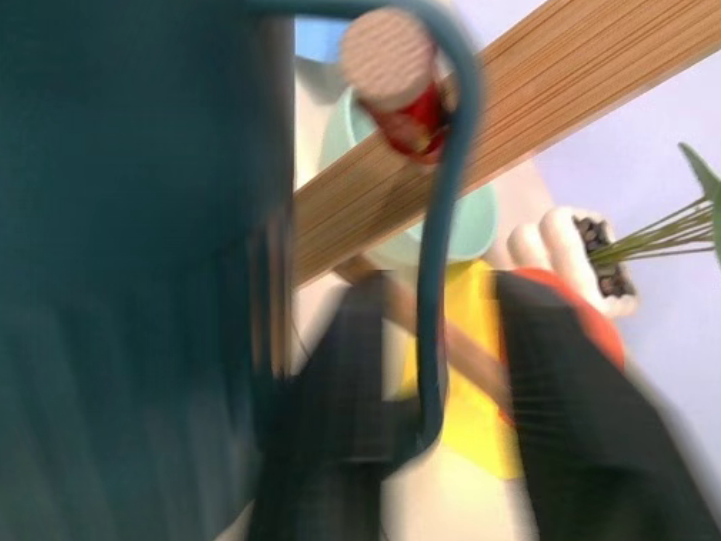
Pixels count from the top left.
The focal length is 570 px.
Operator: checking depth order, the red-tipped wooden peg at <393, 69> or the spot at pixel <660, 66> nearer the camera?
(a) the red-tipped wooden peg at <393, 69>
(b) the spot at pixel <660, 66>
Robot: a
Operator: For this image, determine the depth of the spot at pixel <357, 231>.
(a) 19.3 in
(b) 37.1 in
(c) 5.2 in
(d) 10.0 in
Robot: c
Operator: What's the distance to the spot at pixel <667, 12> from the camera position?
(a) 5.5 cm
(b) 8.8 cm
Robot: b
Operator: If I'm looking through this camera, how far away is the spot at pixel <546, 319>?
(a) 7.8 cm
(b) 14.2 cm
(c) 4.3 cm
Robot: a
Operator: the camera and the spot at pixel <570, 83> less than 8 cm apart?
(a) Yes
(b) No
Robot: b
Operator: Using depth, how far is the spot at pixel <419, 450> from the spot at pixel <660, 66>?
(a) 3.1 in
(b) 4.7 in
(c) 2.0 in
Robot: a
